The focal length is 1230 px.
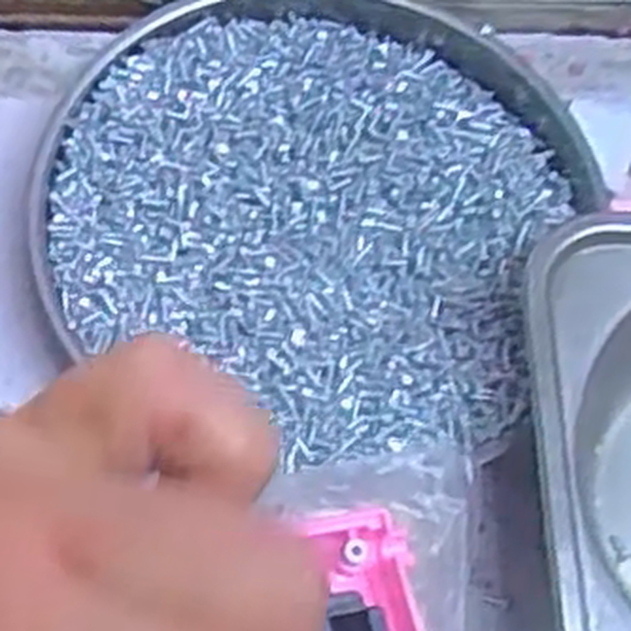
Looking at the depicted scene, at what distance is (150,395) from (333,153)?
0.15m

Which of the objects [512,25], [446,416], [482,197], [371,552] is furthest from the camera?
[512,25]

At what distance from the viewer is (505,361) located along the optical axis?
28.6 centimetres

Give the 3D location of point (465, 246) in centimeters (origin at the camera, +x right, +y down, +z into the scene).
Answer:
(3.6, -1.7, 30.2)

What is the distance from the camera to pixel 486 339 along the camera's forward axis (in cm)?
29.1

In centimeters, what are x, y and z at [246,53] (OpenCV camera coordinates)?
(-1.8, -6.7, 31.8)

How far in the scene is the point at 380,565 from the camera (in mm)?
245

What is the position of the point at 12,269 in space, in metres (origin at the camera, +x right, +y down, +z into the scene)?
(-0.076, -0.012, 0.304)

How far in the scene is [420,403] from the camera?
0.28m

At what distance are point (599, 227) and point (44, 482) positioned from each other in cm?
15.6

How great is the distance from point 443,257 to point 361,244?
2.0cm

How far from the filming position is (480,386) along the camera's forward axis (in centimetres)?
28.3

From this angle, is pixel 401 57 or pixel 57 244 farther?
pixel 401 57

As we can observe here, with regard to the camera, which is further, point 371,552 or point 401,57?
point 401,57

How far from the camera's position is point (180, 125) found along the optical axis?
0.995ft

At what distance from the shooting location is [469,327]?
0.960 ft

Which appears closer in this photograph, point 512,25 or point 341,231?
point 341,231

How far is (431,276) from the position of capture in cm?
30.0

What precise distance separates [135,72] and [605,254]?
12.1 cm

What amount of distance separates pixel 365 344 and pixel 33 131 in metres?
0.11

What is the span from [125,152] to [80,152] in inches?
0.43

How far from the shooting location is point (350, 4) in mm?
331

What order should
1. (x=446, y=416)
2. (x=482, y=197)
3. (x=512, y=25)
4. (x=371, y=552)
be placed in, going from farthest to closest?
(x=512, y=25), (x=482, y=197), (x=446, y=416), (x=371, y=552)
